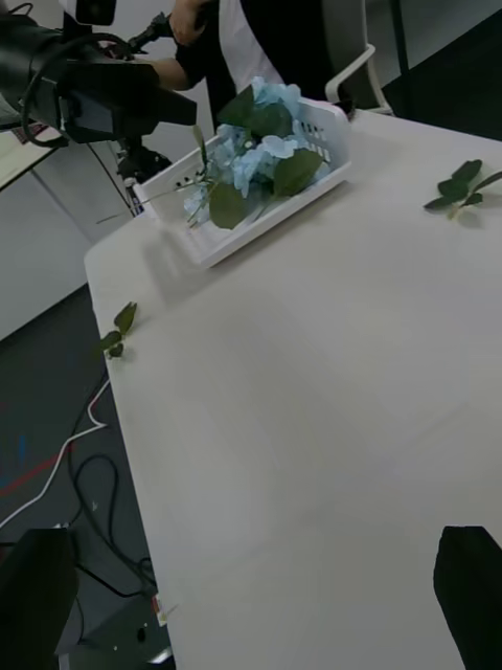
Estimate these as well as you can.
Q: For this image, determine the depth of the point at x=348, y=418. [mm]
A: 449 mm
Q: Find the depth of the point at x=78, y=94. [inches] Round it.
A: 14 in
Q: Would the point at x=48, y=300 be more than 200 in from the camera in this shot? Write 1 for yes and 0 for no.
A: 0
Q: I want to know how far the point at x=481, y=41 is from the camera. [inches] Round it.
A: 99 in
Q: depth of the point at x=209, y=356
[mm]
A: 606 mm
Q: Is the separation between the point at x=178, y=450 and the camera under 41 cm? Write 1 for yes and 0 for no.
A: 0
